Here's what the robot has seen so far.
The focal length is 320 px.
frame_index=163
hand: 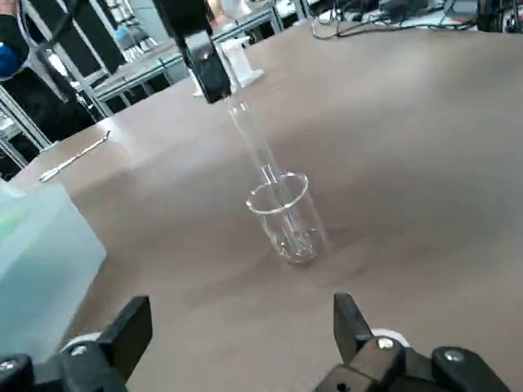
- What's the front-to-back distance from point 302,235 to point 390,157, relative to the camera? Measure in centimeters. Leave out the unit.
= 7.0
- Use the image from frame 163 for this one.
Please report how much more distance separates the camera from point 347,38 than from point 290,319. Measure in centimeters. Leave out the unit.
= 56.2
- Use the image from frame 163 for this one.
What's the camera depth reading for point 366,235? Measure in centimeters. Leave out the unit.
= 25.0
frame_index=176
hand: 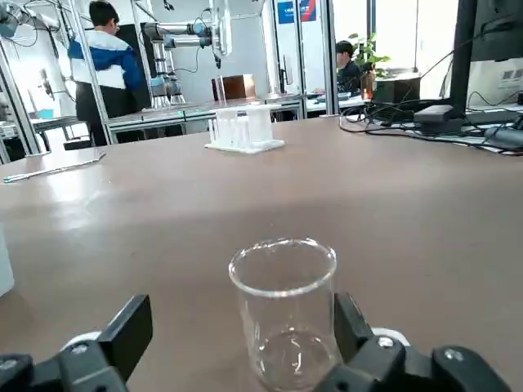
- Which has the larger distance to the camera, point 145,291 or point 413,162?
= point 413,162
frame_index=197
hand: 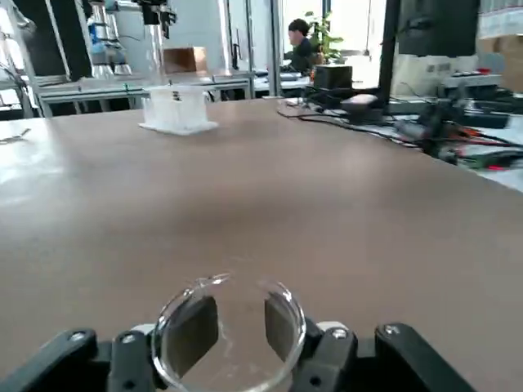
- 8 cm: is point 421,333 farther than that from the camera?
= yep
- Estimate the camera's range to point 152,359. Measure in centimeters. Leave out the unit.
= 11.4
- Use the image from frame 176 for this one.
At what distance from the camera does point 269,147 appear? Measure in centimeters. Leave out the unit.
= 74.2
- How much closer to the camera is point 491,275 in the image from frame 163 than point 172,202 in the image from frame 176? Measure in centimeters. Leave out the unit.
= 25.2
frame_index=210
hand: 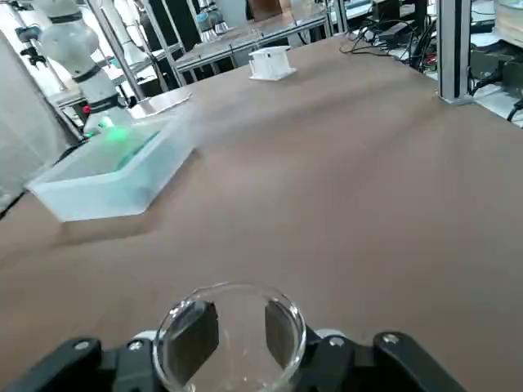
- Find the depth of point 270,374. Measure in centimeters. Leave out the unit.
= 17.2
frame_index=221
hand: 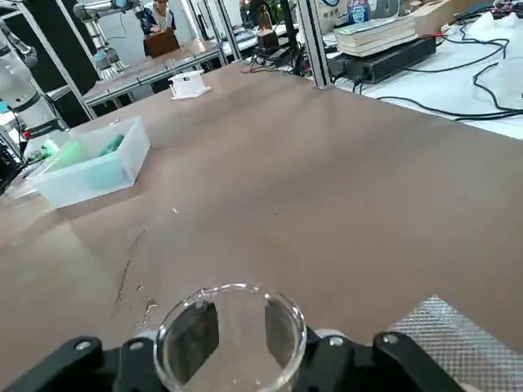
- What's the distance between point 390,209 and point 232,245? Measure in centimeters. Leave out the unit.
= 24.0
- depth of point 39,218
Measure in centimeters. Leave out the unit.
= 84.1
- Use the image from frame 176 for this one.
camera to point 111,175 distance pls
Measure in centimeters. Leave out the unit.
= 65.3
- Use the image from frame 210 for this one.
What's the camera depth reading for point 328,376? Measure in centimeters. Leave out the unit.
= 10.7
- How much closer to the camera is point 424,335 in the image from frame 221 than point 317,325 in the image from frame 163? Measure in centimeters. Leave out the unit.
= 3.5
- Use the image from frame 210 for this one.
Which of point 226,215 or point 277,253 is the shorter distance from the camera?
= point 277,253
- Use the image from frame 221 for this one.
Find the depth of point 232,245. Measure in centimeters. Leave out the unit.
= 49.5
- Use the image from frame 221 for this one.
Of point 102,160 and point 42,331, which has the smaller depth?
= point 42,331
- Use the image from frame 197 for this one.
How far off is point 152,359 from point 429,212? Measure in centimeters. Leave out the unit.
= 29.4
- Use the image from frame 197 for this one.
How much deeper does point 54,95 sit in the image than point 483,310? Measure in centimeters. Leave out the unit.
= 148.1
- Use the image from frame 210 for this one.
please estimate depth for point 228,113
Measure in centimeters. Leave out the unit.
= 102.7
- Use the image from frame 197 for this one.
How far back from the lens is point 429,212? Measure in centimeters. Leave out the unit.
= 31.7
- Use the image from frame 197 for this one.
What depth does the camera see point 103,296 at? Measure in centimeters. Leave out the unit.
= 22.5
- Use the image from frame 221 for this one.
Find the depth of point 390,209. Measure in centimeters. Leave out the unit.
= 44.8
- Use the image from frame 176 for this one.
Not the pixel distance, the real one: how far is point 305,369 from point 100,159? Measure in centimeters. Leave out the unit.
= 87.7
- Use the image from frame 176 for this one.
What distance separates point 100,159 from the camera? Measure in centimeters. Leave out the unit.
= 86.7
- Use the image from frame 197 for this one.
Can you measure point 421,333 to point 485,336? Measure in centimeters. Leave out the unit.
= 3.4
